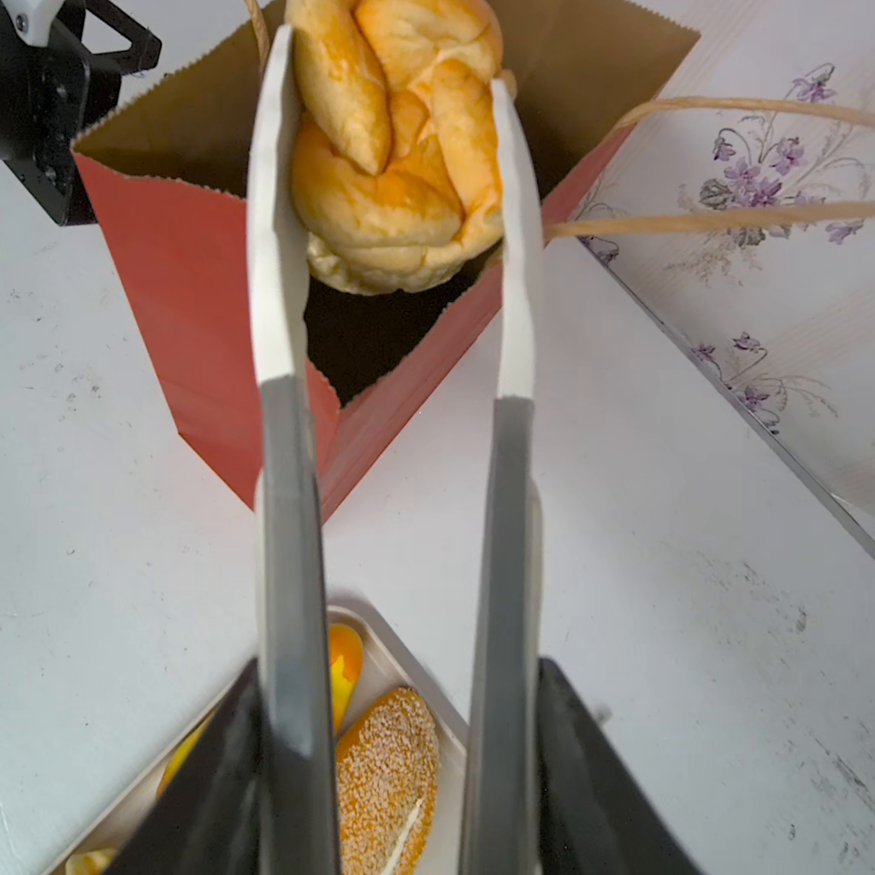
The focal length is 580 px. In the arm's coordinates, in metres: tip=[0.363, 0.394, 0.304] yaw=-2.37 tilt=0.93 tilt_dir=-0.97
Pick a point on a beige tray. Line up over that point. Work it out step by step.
Beige tray: at (389, 665)
Spot straight below the gripper: (284, 667)
Error right in the picture ≈ 0.066 m
Error up in the picture ≈ 0.002 m
Picture right, in the arm's axes = (cos(yaw), sin(yaw)) = (cos(-2.37), sin(-2.37)) = (-0.717, -0.697)
Picture up, in the arm's axes = (-sin(yaw), cos(yaw)) = (0.697, -0.717)
Move = error right * picture right + error up * picture up = 0.066 * (-0.717, -0.697) + 0.002 * (0.697, -0.717) = (-0.046, -0.047) m
Goal = tip + move = (0.363, 0.394) + (-0.046, -0.047) = (0.317, 0.347) m
Length of the move = sqrt((-0.046)^2 + (-0.047)^2) = 0.066 m
Already lined up (within 0.02 m)? 0.066 >= 0.02, so no
